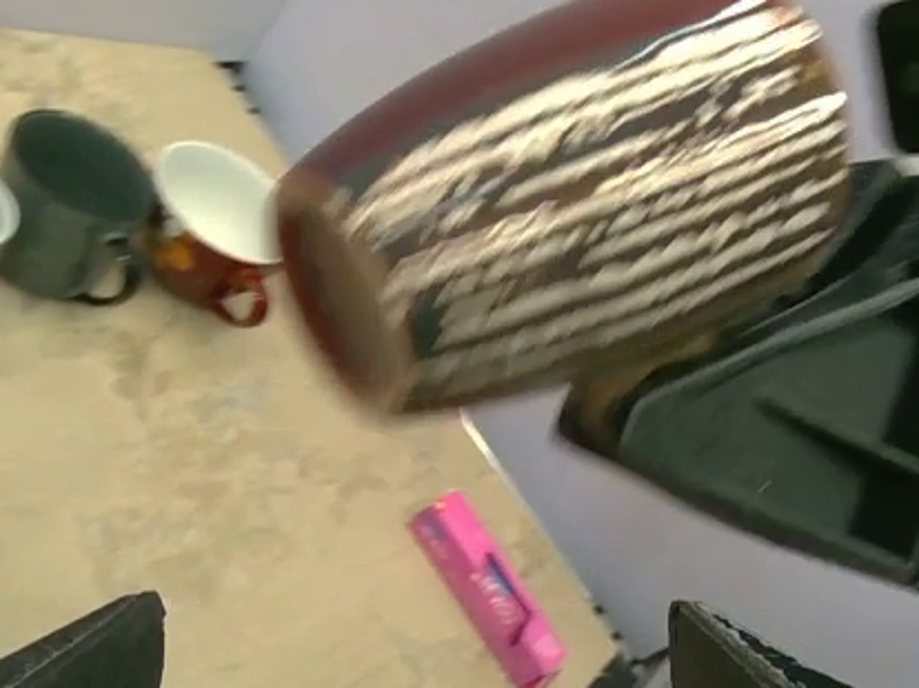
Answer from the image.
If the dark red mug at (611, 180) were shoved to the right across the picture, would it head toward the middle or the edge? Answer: The edge
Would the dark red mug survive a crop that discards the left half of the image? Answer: Yes
